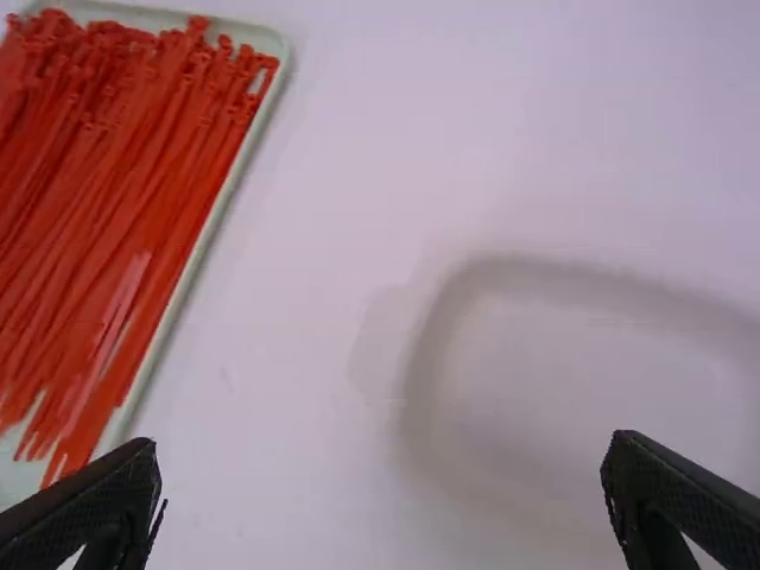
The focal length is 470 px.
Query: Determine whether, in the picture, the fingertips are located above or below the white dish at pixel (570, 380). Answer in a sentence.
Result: The fingertips appear below the white dish at pixel (570, 380) in the picture.
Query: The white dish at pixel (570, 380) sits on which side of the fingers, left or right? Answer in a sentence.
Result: Horizontally, the white dish at pixel (570, 380) is offset from the gripper to the right.
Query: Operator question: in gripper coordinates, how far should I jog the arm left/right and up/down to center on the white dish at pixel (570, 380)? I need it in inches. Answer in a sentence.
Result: To center the white dish at pixel (570, 380) on the tool axis, the gripper moves 4.0 inches to the right and 3.2 inches down.
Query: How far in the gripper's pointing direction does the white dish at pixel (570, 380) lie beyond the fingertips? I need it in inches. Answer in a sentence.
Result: The forward distance from the fingertips along the tool axis to the white dish at pixel (570, 380) is 5.3 inches.
